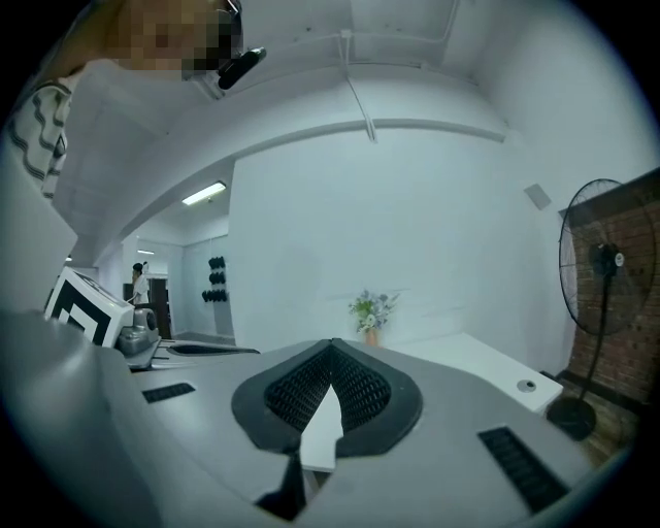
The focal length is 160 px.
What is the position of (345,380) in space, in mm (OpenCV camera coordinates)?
(9, 71, 82)

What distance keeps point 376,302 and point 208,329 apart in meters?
3.99

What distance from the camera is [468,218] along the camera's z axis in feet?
2.32

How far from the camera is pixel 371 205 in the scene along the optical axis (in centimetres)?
79.3

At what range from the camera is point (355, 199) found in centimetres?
80.8

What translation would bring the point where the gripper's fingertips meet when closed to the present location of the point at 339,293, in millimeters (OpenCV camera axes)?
(55, 98, 680)

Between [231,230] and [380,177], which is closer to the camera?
[380,177]

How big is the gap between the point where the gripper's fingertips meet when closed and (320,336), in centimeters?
75.8

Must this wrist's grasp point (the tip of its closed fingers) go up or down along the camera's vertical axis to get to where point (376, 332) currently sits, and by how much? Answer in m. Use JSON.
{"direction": "down", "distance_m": 0.288}

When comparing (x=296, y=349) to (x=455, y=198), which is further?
(x=455, y=198)

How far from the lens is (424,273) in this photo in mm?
731

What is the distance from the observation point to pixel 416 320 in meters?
0.72

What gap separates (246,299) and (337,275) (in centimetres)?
56.4

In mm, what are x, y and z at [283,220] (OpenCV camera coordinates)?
(-273, -253, 860)

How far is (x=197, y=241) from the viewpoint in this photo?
2865 millimetres

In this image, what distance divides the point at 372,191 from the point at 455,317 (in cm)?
82.6

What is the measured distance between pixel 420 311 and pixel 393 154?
3.022 ft

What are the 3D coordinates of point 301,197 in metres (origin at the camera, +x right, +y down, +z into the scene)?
(-0.166, -0.385, 0.853)

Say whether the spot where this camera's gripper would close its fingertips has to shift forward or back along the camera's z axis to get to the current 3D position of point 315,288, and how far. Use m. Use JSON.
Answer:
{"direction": "forward", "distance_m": 0.700}

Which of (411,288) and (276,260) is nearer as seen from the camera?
(411,288)

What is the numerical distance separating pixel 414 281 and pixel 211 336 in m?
4.12

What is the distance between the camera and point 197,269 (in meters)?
3.04

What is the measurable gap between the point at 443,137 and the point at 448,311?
113.8 cm

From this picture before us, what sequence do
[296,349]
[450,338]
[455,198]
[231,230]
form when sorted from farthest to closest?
1. [231,230]
2. [455,198]
3. [450,338]
4. [296,349]

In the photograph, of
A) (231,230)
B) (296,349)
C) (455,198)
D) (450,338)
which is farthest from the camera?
(231,230)

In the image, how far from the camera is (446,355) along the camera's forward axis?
521 millimetres

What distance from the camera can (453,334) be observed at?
26.76 inches
